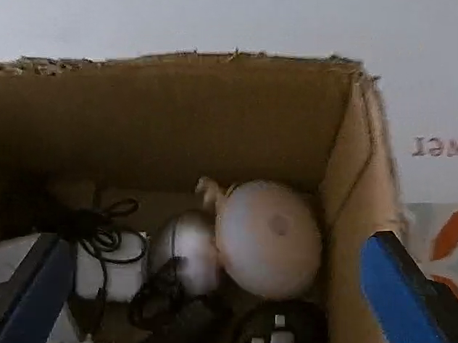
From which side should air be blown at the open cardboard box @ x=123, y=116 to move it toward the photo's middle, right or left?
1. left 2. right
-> 1
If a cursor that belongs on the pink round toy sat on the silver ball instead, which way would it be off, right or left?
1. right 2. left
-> 2
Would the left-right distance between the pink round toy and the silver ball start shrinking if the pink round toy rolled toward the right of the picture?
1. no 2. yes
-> 1
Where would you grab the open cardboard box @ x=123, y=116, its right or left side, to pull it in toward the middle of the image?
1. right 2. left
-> 1
